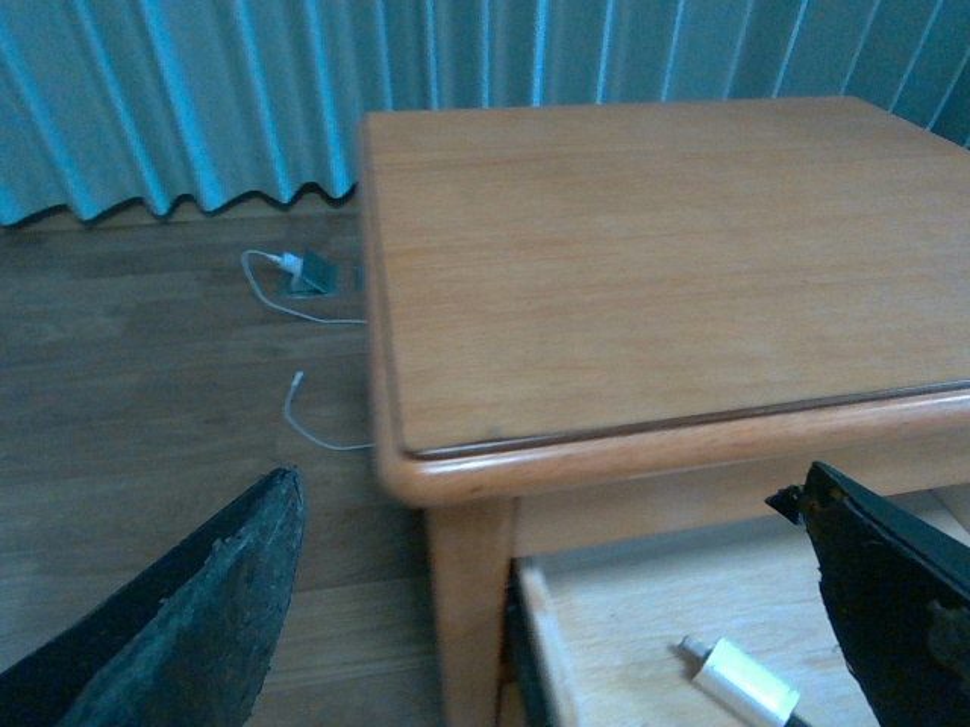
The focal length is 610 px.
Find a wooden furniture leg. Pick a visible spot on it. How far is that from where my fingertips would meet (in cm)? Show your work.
Where the fingertips would meet: pixel (537, 499), depth ~ 10.2 cm
Wooden furniture leg: pixel (470, 536), depth ~ 28.0 cm
Ahead = object depth - fingertip depth = 28.0 - 10.2 = 17.8 cm
Right of the fingertips ~ -1.5 cm
Down from the fingertips ~ 5.5 cm
Total distance = sqrt(ahead**2 + right**2 + down**2) = sqrt(17.8**2 + (-1.5)**2 + 5.5**2) = 18.7 cm
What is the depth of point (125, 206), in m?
1.432
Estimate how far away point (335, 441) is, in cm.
92.5
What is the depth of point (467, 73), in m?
1.349
